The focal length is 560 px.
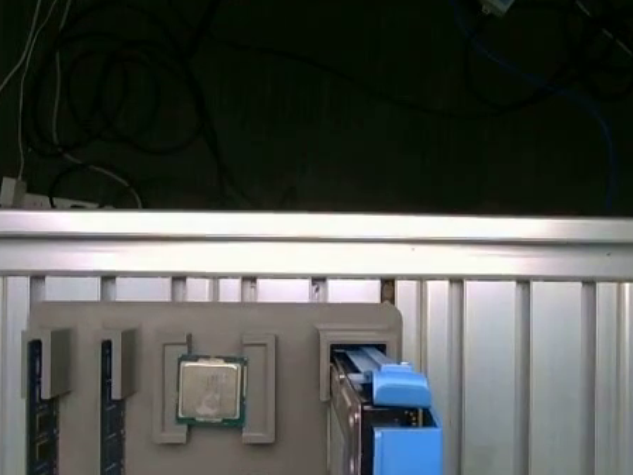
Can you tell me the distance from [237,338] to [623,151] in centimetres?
116.4

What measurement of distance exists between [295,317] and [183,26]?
41.57 inches

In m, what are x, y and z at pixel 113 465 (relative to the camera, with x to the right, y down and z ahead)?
(-0.107, 0.121, 0.289)

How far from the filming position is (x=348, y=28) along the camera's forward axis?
1.208 m

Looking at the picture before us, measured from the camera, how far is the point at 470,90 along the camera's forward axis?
3.939 feet

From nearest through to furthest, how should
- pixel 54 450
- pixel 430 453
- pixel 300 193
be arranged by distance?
pixel 430 453, pixel 54 450, pixel 300 193

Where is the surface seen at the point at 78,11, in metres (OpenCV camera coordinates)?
(-0.496, -0.468, 1.220)

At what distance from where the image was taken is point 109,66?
120.8 centimetres

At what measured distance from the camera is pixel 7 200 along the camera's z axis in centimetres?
113.5

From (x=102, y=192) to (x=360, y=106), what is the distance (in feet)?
1.857

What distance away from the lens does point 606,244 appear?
323 millimetres

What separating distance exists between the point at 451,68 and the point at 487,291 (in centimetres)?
98.4

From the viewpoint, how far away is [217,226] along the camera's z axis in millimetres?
322

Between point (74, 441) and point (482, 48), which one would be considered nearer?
point (74, 441)

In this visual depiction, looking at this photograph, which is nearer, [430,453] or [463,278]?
[430,453]

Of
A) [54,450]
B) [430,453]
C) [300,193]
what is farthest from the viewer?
[300,193]

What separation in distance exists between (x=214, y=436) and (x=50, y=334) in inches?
3.99

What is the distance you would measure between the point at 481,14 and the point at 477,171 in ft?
1.102

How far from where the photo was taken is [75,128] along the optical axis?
1196mm

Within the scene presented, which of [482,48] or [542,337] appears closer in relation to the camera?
[542,337]

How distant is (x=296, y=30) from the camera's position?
120.8 cm

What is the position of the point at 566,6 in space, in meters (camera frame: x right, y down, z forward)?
(0.540, -0.499, 1.216)

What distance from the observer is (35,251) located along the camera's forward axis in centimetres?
32.2
